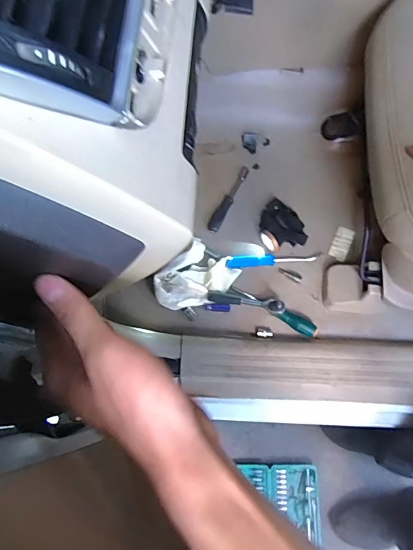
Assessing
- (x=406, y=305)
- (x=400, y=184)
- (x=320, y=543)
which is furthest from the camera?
(x=320, y=543)

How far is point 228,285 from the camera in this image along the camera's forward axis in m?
0.831

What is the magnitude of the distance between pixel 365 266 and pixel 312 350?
0.627 ft

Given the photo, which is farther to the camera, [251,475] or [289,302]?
[251,475]

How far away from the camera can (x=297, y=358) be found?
0.769 metres

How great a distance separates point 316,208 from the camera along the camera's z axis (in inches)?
35.60

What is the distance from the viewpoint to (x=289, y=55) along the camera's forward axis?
861 mm

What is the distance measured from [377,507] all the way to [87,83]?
1.263 meters

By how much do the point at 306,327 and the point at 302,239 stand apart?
7.23 inches

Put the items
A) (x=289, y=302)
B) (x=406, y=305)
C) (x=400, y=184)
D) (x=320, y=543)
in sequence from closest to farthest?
1. (x=400, y=184)
2. (x=406, y=305)
3. (x=289, y=302)
4. (x=320, y=543)

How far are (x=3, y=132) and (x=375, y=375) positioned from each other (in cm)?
78.1

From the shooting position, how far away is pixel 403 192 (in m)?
0.568

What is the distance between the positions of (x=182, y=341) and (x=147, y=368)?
55.2 cm

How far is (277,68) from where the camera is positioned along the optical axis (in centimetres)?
87.9

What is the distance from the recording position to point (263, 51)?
85.3 centimetres

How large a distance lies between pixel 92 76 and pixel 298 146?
0.834 m

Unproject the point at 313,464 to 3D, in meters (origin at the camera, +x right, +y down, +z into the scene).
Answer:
(0.298, 0.526, 1.119)

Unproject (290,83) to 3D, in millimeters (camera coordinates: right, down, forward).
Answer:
(186, -424, 891)

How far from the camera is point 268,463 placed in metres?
1.118

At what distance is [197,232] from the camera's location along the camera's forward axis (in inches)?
33.58

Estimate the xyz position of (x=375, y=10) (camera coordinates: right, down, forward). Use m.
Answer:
(0.317, -0.497, 0.758)

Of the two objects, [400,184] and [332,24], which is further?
[332,24]
